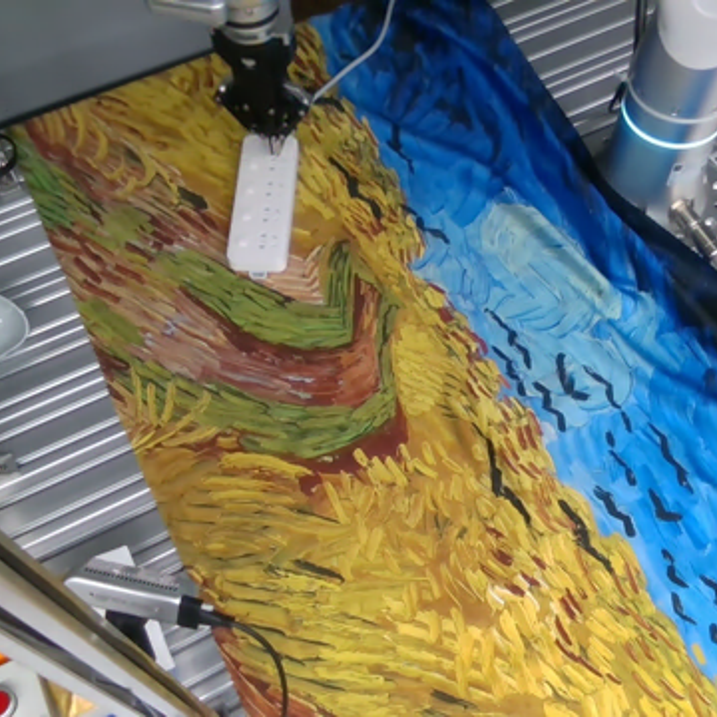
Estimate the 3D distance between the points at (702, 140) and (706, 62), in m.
0.128
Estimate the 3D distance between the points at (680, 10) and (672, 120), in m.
0.152
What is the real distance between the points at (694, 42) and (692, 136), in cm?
14.3
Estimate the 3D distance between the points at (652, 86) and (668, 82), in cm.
2.4
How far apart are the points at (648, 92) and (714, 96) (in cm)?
7.2
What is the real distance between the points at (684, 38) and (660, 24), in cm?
3.1
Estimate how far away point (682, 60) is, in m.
0.974
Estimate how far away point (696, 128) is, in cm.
105.7
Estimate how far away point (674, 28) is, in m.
0.943
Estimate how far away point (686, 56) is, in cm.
96.8
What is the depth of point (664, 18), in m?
0.943
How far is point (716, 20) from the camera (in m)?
0.914
